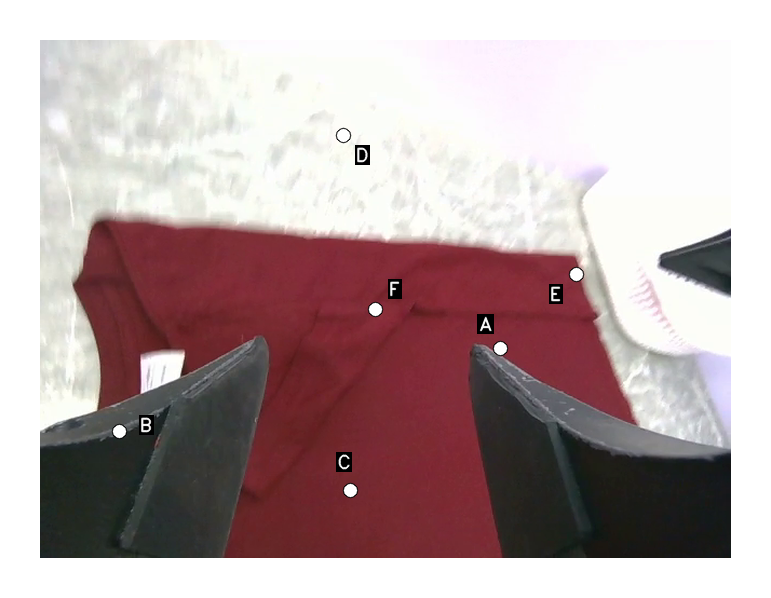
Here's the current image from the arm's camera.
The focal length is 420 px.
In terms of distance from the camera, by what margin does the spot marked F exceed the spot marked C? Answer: Around 3.2 in
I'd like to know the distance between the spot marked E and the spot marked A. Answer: Around 9.1 in
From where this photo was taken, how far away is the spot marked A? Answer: Around 19.9 in
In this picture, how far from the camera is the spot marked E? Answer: Around 25.4 in
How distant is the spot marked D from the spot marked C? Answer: Around 15.8 in
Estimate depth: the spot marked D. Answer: Around 20.4 in
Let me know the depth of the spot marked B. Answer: Around 2.8 in
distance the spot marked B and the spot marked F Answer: Around 14.1 in
